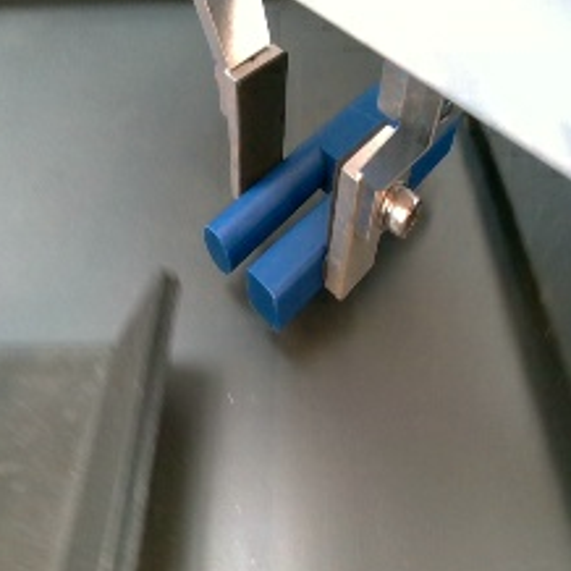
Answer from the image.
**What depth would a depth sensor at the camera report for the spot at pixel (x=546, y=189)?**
15.4 centimeters

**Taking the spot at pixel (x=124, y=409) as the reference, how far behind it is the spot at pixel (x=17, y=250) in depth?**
7.0 centimeters

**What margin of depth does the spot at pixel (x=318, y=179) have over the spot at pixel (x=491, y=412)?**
3.5 centimeters

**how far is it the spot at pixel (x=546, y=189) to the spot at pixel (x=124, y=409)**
15.5 centimeters

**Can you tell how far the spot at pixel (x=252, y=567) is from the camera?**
11.3 centimeters

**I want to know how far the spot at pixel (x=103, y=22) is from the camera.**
26.9 centimeters

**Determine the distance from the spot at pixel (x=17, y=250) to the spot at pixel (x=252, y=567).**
14.2 centimeters

